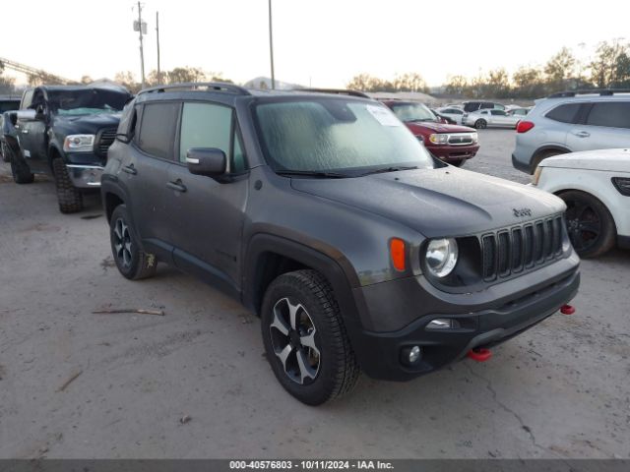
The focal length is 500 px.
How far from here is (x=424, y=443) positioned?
263 cm

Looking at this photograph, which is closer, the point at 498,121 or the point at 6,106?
the point at 6,106

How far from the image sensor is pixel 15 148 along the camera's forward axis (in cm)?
1064

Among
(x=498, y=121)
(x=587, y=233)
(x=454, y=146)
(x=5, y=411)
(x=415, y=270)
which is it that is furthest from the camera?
(x=498, y=121)

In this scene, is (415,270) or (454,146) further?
(454,146)

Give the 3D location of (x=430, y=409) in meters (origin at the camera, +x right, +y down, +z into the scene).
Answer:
(0.68, 1.01, 2.93)

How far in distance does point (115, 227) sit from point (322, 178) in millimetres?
2837

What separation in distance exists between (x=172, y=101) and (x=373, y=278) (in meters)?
2.54

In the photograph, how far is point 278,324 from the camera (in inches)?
118

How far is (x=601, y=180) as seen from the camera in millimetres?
5219

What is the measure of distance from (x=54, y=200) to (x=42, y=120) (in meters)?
1.47

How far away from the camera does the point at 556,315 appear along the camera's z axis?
415 cm

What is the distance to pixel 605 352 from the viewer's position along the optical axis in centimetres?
354

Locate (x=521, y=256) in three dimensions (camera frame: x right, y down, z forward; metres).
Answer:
(1.14, 0.11, 2.78)

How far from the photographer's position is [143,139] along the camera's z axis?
14.5 feet

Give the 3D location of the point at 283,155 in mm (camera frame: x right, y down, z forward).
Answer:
(-203, -510, 3193)

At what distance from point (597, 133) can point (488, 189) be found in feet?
19.2

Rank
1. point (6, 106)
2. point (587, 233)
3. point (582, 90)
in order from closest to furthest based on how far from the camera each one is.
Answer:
1. point (587, 233)
2. point (582, 90)
3. point (6, 106)

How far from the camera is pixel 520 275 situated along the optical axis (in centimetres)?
274

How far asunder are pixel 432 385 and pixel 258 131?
196 cm

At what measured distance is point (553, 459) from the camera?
251cm

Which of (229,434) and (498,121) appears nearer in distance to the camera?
(229,434)

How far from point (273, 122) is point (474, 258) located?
1595 mm
